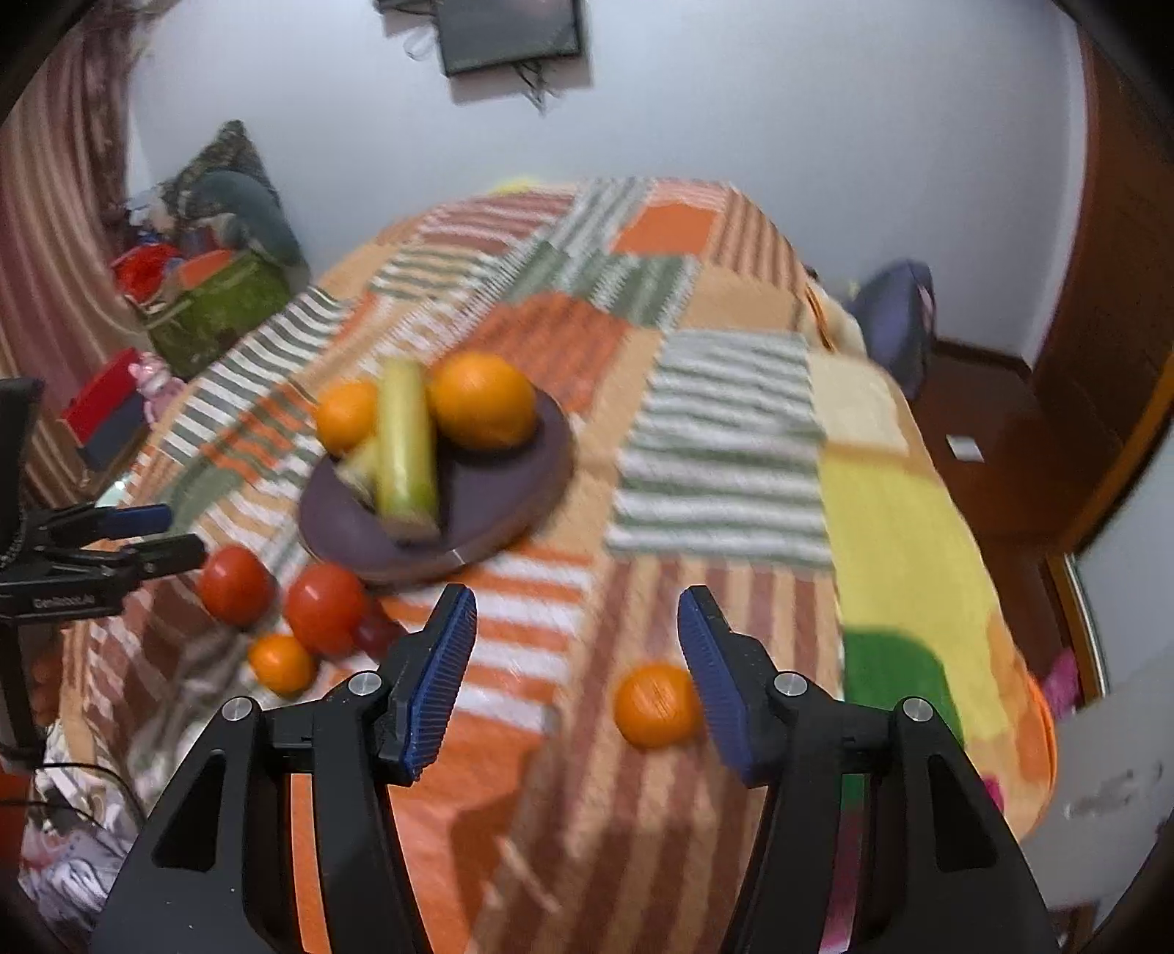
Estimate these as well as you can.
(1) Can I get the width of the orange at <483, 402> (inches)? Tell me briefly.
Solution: About 2.5 in, judging by the image.
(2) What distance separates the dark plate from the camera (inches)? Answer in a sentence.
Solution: Its depth is about 10.6 in.
